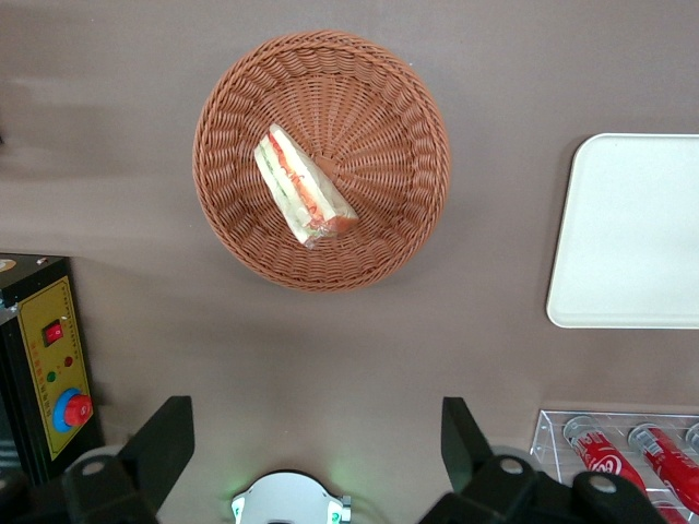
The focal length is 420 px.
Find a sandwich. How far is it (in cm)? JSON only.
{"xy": [303, 189], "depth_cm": 44.5}
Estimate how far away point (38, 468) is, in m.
0.537
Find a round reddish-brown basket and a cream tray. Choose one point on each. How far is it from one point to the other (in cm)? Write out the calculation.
Round reddish-brown basket: at (403, 86), depth ≈ 45.5 cm
Cream tray: at (632, 228), depth ≈ 55.7 cm
Difference across the image ≈ 34.7 cm
Depth difference = 55.7 − 45.5 = 10.2 cm
Straight-line distance = √(difference across the image² + depth difference²) = √(34.7² + 10.2²) = 36.2 cm
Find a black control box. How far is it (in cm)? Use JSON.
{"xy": [45, 370], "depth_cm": 53.8}
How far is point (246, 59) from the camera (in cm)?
44.1
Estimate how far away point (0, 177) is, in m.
0.542
